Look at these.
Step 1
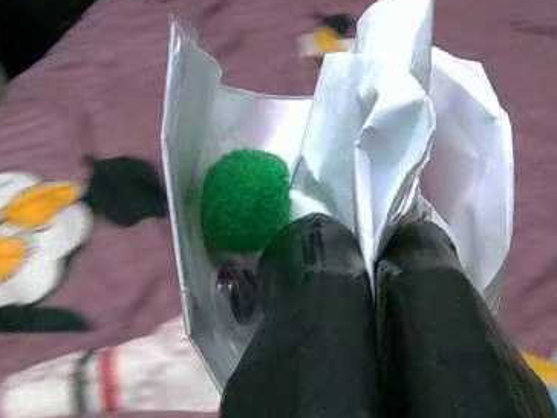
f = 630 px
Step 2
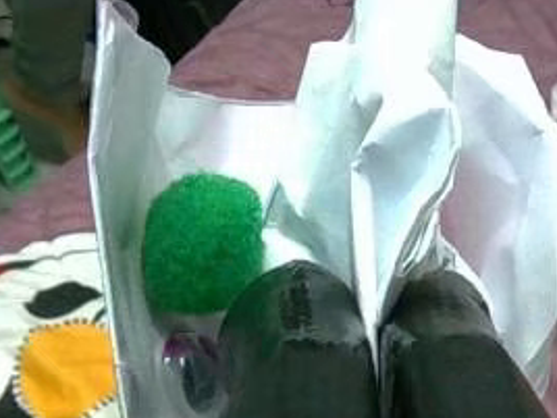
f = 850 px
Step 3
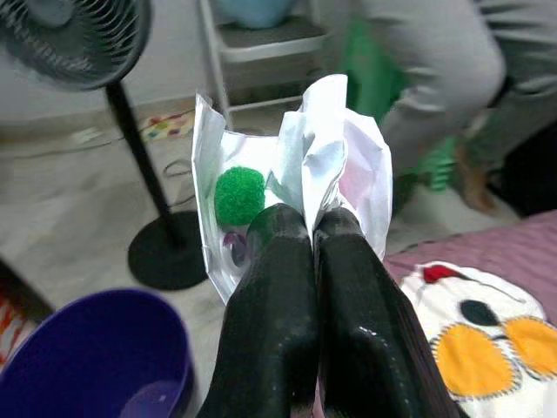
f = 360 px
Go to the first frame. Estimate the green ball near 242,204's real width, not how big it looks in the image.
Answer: 1.5 centimeters
